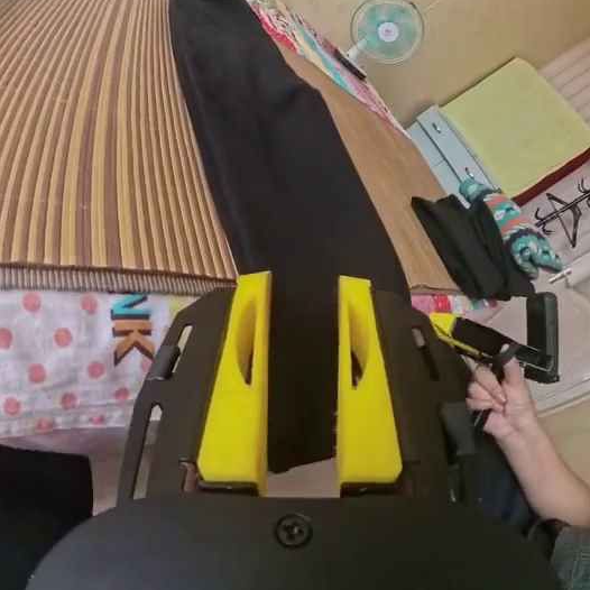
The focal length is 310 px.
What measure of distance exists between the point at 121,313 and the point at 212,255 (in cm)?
8.4

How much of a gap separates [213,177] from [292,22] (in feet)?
4.70

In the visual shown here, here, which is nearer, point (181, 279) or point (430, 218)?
point (181, 279)

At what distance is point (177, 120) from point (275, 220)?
142 millimetres

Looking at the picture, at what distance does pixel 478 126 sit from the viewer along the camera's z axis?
202.7 centimetres

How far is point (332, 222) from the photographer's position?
0.37m

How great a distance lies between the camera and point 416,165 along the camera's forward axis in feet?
3.81

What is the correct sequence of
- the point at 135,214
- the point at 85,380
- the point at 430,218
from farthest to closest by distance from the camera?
the point at 430,218 → the point at 135,214 → the point at 85,380

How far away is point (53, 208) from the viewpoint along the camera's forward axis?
15.0cm

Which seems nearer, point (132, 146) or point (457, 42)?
point (132, 146)

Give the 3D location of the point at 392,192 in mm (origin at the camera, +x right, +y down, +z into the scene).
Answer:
(239, -253, 730)

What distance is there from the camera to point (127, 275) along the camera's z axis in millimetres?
170

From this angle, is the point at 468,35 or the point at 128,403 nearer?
the point at 128,403

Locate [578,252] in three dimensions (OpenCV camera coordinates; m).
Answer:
(2.113, -0.302, 1.758)

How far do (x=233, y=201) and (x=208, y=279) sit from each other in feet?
0.29

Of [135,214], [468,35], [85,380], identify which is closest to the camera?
[85,380]

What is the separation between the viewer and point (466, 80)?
1.98 metres

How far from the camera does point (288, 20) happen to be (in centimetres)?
110.5

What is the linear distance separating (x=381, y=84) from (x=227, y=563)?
8.198ft

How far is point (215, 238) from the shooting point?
9.34 inches

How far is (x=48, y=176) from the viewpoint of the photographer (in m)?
0.15

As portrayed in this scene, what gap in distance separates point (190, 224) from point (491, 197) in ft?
3.45

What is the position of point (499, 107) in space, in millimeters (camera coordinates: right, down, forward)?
(1616, -1486, 1905)
